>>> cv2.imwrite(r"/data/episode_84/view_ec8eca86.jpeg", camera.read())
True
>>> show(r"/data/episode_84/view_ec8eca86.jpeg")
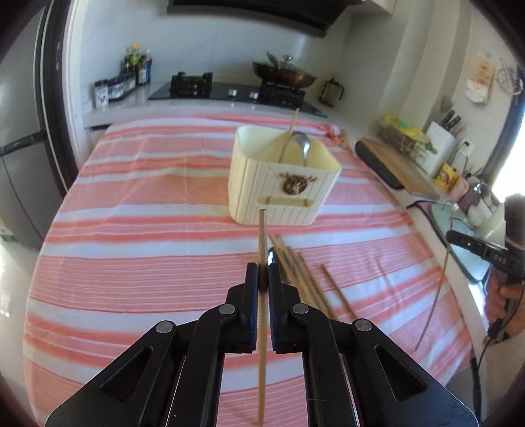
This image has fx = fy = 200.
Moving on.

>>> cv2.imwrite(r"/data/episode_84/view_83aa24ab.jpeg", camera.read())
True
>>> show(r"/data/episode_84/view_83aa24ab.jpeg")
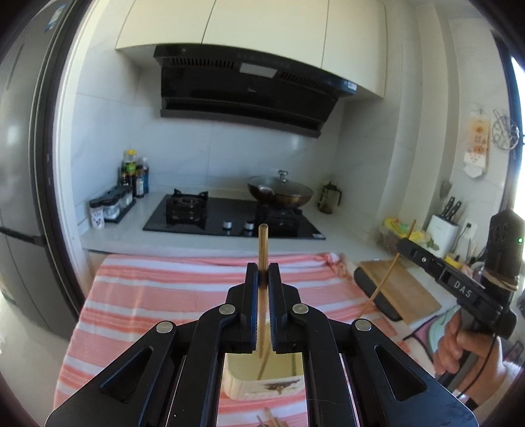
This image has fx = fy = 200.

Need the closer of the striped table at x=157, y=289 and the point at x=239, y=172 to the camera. the striped table at x=157, y=289
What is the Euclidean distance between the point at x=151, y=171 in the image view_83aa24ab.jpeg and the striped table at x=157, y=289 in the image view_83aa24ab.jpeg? about 30.6 inches
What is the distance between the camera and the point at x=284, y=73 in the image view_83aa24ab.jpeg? about 27.7 inches
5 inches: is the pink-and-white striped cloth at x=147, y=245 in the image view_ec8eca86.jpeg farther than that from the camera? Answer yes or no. yes
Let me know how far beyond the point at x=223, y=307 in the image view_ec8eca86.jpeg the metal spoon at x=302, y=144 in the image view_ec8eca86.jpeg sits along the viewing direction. about 10.6 inches
